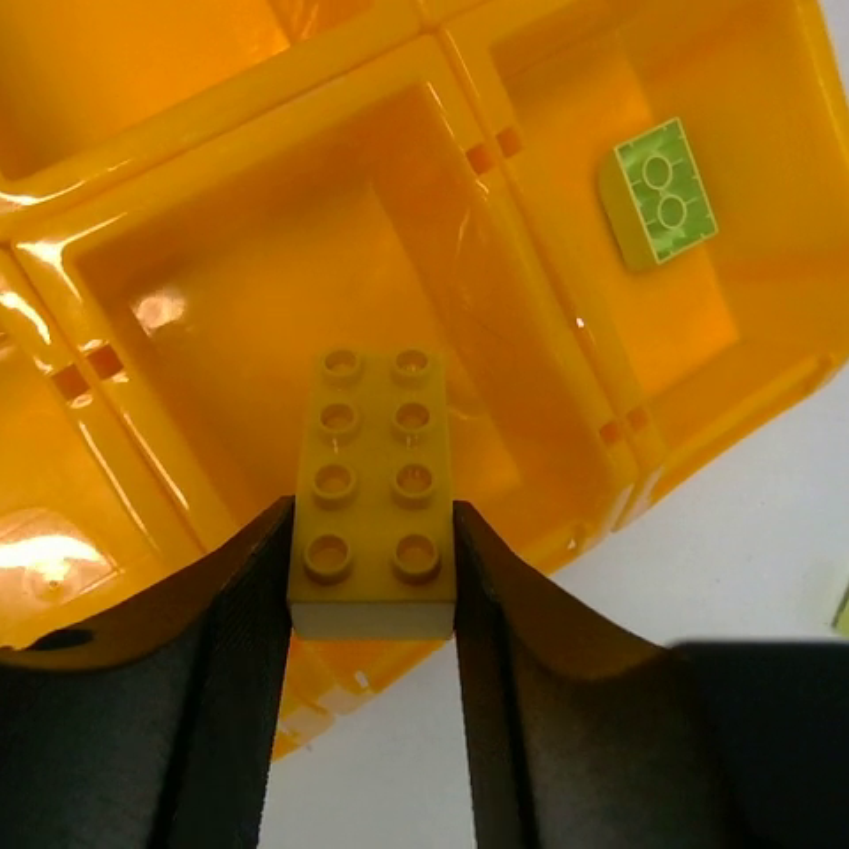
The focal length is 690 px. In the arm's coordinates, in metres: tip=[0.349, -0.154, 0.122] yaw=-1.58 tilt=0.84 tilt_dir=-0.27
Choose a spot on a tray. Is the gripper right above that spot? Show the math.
Tray: pixel (15, 213)
Spot straight below the gripper: (373, 511)
Error right in the picture: about -0.077 m
Error up in the picture: about 0.066 m
Picture right, in the arm's axes = (cos(yaw), sin(yaw)) = (cos(-1.58), sin(-1.58)) = (-0.009, -1.000)
Picture up, in the arm's axes = (-sin(yaw), cos(yaw)) = (1.000, -0.009)
Move = error right * picture right + error up * picture up = -0.077 * (-0.009, -1.000) + 0.066 * (1.000, -0.009) = (0.067, 0.076) m
Target = tip + move = (0.349, -0.154) + (0.067, 0.076) = (0.416, -0.078) m
Distance to move = sqrt(0.067^2 + 0.076^2) = 0.101 m
Lined up (within 0.02 m)? 0.101 >= 0.02, so no
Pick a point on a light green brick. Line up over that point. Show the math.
Light green brick: pixel (660, 193)
Spot straight below the gripper: (373, 511)
Error right in the picture: about 0.133 m
Error up in the picture: about 0.100 m
Picture right, in the arm's axes = (cos(yaw), sin(yaw)) = (cos(-1.58), sin(-1.58)) = (-0.009, -1.000)
Picture up, in the arm's axes = (-sin(yaw), cos(yaw)) = (1.000, -0.009)
Move = error right * picture right + error up * picture up = 0.133 * (-0.009, -1.000) + 0.100 * (1.000, -0.009) = (0.099, -0.134) m
Target = tip + move = (0.349, -0.154) + (0.099, -0.134) = (0.448, -0.288) m
Distance to move = sqrt(0.099^2 + (-0.134)^2) = 0.167 m
Lined up to begin with (within 0.02 m)? 0.167 >= 0.02, so no
